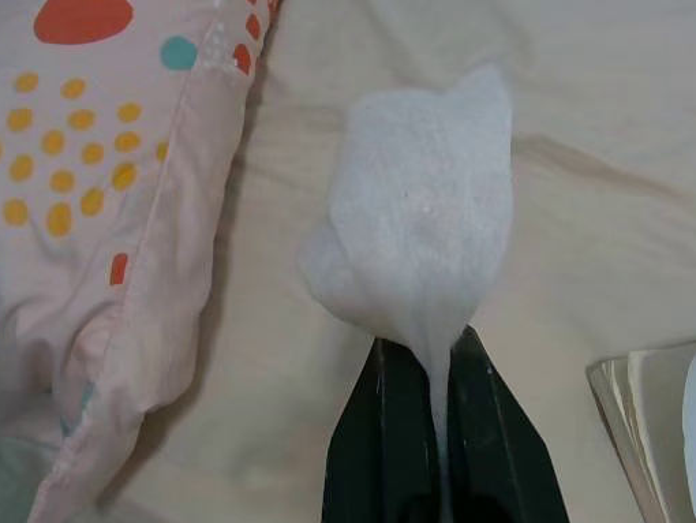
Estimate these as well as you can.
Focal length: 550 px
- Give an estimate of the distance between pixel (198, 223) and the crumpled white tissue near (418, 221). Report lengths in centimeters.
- 28.3 centimeters
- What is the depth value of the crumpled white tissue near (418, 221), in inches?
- 3.3 inches
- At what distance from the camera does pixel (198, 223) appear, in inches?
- 13.7 inches
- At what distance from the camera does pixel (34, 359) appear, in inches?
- 11.9 inches
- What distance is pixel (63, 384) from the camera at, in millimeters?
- 301 millimeters
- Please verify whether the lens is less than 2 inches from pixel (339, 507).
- no
